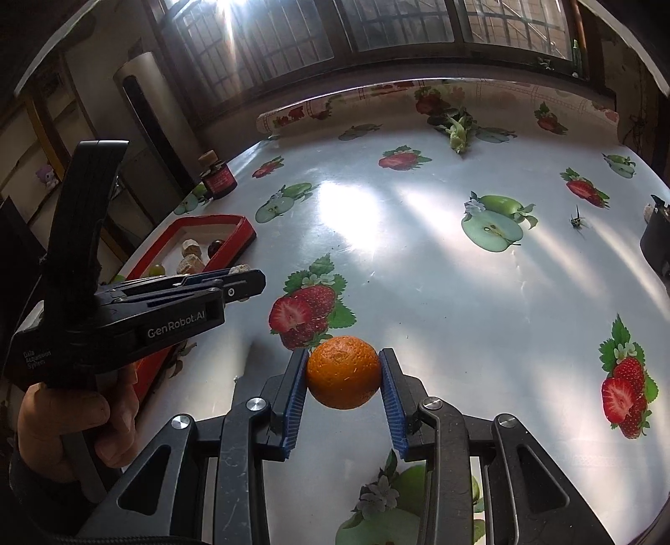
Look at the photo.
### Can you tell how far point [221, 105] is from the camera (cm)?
Roughly 146.7 cm from the viewpoint.

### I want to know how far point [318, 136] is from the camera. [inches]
That's 19.8 in.

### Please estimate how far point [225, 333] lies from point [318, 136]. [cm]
It comes to 47.8 cm.

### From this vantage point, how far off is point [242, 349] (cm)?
19.8 cm from the camera.

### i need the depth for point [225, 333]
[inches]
The camera is 8.4 in from point [225, 333].

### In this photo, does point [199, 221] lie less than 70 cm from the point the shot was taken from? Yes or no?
Yes.

